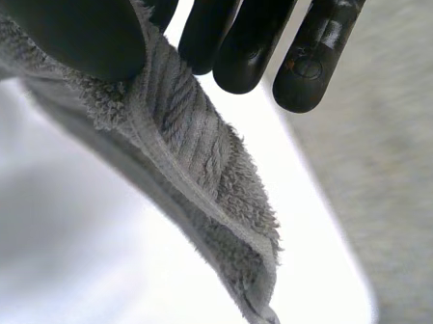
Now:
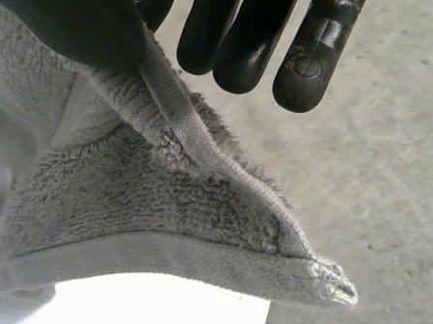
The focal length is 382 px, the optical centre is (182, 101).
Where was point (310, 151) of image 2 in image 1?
out of view
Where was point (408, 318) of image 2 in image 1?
out of view
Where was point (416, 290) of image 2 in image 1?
out of view
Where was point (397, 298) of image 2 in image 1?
out of view
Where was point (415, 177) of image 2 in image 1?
out of view
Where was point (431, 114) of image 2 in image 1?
out of view
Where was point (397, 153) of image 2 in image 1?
out of view
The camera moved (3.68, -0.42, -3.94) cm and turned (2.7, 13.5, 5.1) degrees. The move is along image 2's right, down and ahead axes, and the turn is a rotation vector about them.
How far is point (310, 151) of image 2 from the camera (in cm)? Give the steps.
In image 1: out of view, so can't triangulate
Estimated depth ~ 69.7 cm
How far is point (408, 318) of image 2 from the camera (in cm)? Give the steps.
In image 1: out of view, so can't triangulate
Estimated depth ~ 68.2 cm
